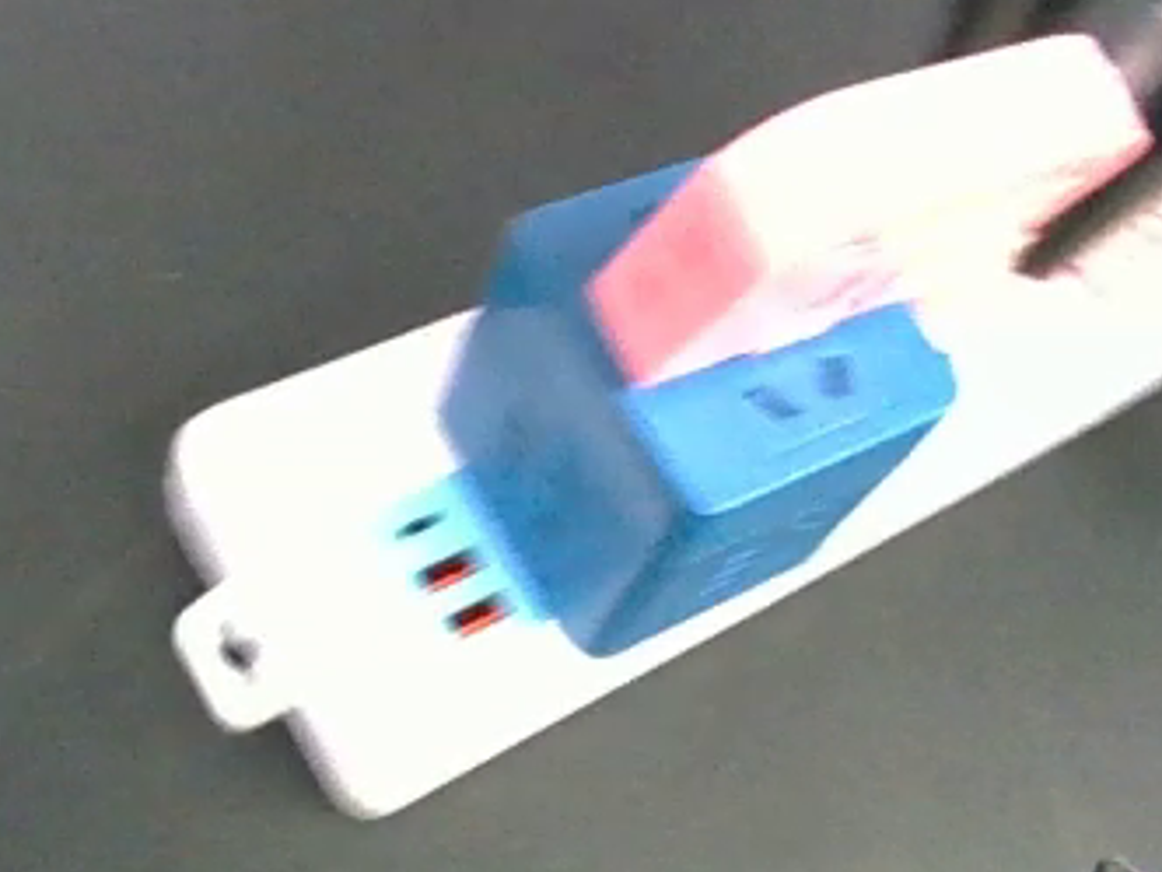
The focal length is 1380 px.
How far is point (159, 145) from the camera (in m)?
0.328
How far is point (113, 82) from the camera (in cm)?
33.5
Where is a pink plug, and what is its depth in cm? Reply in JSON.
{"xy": [859, 194], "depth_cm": 16.8}
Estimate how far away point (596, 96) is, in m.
0.367
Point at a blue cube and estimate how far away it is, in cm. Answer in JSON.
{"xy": [649, 502], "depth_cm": 20.5}
